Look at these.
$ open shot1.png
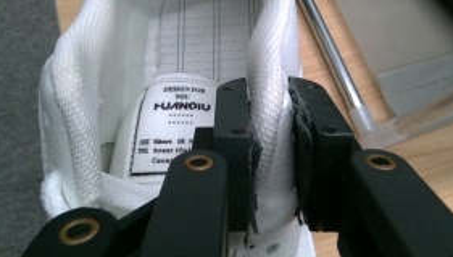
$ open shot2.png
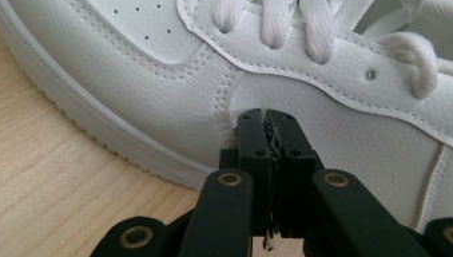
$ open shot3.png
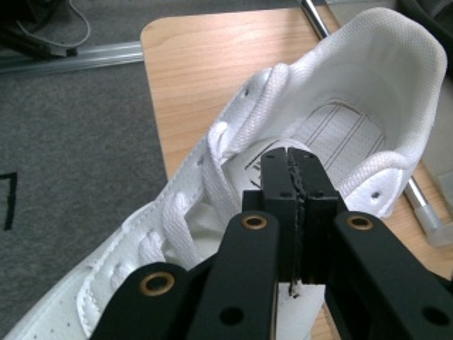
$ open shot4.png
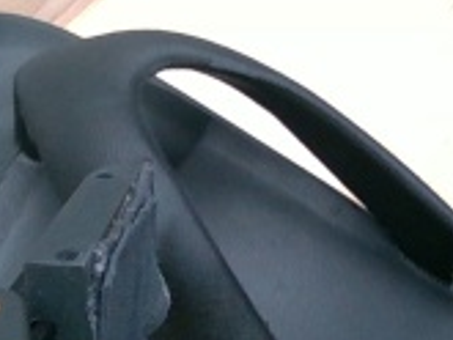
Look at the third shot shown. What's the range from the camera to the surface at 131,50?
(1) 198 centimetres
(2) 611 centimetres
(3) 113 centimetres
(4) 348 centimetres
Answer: (3) 113 centimetres
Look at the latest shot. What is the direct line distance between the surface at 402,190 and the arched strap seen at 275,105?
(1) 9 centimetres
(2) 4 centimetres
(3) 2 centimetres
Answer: (2) 4 centimetres
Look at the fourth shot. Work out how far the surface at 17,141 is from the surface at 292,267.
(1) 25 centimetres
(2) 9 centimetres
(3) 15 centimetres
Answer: (2) 9 centimetres
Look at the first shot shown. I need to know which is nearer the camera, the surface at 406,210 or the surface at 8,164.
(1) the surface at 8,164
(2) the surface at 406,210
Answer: (2) the surface at 406,210
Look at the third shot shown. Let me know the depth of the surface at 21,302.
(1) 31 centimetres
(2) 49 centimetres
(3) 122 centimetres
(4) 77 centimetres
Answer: (4) 77 centimetres
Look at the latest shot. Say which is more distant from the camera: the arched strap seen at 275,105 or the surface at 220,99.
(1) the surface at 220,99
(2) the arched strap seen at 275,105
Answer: (1) the surface at 220,99
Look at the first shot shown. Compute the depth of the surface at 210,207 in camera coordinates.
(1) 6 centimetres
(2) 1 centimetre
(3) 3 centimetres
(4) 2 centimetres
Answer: (1) 6 centimetres
